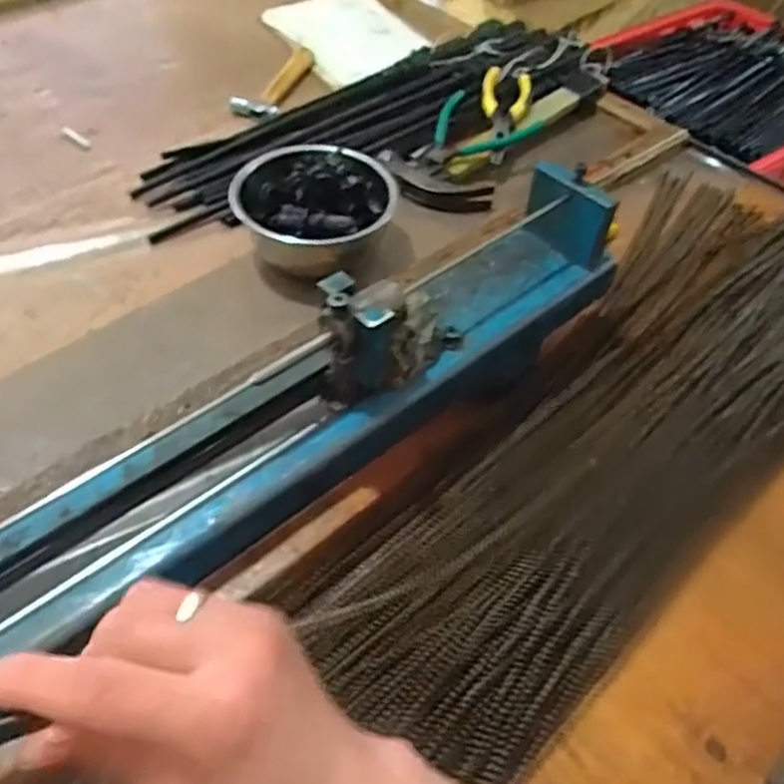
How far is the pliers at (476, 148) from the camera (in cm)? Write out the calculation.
Edges: (411, 156), (545, 123)
True span across the line of sight: about 15.5 cm
Span in the image = sqrt((545 - 411)^2 + (156 - 123)^2) = 138 px
Focal length: about 710 px
Depth = focal length * true span / span in the image = 710 * 15.5 / 138 = 79.7 cm
